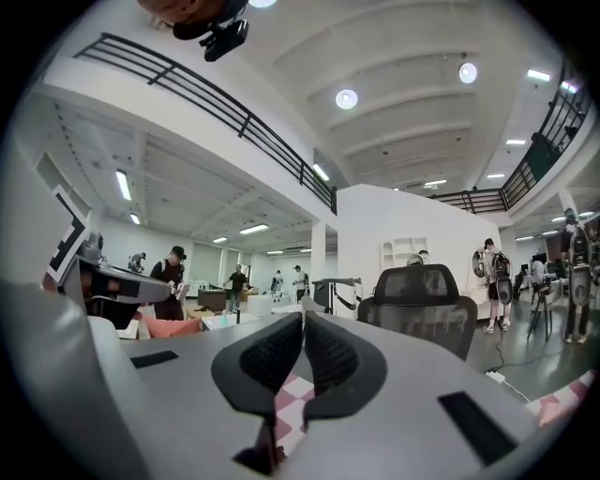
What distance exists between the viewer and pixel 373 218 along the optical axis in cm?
342.0

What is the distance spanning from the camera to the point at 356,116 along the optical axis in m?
3.905

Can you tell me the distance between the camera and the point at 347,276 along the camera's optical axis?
11.371ft

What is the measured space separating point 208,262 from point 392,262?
276.29 inches

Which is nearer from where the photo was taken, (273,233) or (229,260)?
(273,233)

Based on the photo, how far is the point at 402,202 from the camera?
10.094 ft

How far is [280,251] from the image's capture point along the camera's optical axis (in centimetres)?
685.8

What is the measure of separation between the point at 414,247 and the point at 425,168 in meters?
5.949

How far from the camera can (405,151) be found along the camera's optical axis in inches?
189.00

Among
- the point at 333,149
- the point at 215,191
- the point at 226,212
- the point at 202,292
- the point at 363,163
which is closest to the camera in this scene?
the point at 215,191

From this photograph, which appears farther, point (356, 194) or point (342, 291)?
point (356, 194)

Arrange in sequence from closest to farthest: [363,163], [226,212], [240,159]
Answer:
[240,159] < [226,212] < [363,163]

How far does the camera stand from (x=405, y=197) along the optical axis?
3.067 metres

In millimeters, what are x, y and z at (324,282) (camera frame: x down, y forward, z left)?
(701, 2343, -367)

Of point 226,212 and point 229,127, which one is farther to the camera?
point 226,212

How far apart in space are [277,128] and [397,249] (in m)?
3.978

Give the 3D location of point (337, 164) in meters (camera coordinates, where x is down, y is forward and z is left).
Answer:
(-2.918, 4.915, -1.278)

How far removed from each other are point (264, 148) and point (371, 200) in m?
2.945

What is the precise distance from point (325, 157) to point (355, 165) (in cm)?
255.2

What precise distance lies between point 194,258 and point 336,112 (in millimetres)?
8060

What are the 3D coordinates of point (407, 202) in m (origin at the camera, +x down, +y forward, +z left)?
(-0.984, 3.006, -2.589)

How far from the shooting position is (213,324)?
4.569ft

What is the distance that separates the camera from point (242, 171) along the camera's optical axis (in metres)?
1.699
